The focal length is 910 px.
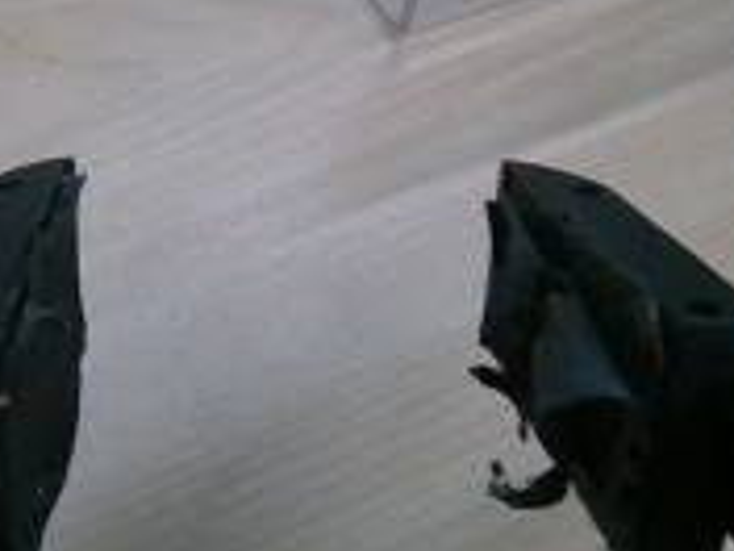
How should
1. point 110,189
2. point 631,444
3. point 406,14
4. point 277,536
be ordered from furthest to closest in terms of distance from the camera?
point 406,14 > point 110,189 > point 277,536 > point 631,444

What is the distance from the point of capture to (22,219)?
84 mm

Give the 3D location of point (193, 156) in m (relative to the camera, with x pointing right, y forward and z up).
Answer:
(-0.032, 0.165, 0.022)

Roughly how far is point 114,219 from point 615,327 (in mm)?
98

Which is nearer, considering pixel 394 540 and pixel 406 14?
pixel 394 540

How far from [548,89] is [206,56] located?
0.069m

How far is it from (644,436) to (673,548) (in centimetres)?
1.1

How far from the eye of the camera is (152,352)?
0.146 meters

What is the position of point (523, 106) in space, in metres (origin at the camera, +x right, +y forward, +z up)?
(0.030, 0.185, 0.034)

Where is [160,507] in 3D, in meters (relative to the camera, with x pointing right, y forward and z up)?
(-0.031, 0.135, -0.034)

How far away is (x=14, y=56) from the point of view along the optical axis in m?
0.168

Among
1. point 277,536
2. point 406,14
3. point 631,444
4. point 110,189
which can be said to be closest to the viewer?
point 631,444

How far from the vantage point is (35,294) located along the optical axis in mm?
80

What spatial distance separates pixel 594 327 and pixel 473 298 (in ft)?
0.243

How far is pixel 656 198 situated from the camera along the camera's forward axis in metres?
0.180

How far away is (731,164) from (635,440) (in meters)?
0.122

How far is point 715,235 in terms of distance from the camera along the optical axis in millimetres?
179

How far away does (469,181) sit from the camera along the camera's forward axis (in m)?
0.174

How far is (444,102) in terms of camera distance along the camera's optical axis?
0.598 feet

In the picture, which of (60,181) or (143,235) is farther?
(143,235)

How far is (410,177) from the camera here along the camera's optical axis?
0.172 m

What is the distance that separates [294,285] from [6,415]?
88 millimetres

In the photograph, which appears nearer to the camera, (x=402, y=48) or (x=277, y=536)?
(x=277, y=536)
